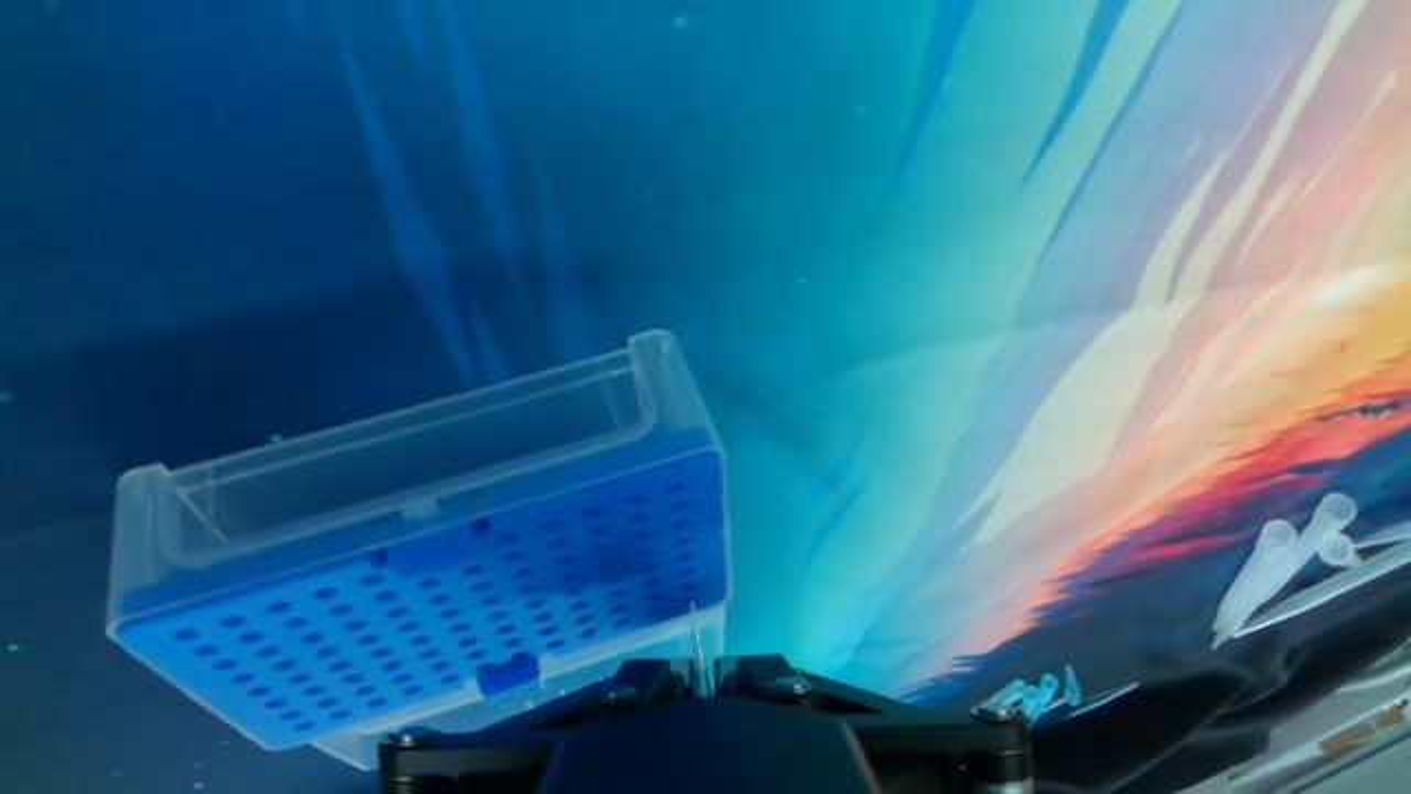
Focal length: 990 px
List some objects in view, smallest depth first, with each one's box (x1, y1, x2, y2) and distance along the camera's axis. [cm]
1. blue pipette tip box: [108, 331, 730, 768], 20.9 cm
2. clear plastic tube: [1316, 534, 1362, 569], 50.8 cm
3. small teal plastic piece: [1021, 673, 1060, 726], 62.0 cm

